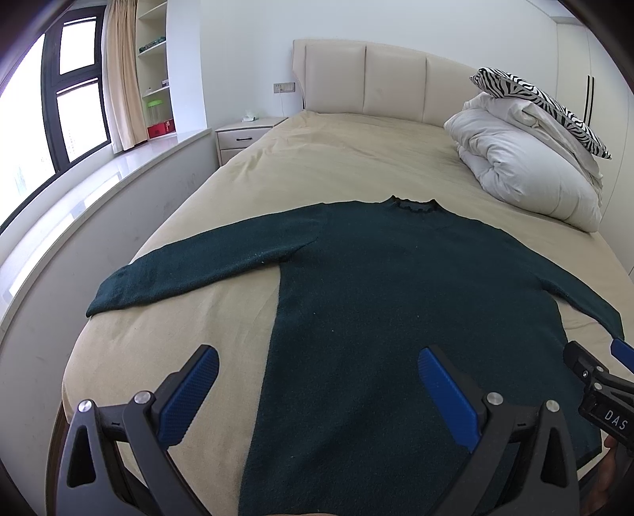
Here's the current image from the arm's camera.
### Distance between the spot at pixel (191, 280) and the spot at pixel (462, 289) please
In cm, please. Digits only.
38.3

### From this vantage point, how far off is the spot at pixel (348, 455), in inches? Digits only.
6.7

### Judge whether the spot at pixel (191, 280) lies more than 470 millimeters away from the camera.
nope

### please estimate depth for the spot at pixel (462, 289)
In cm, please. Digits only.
30.7

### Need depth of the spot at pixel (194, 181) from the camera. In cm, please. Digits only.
143.3

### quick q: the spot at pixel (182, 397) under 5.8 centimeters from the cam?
nope

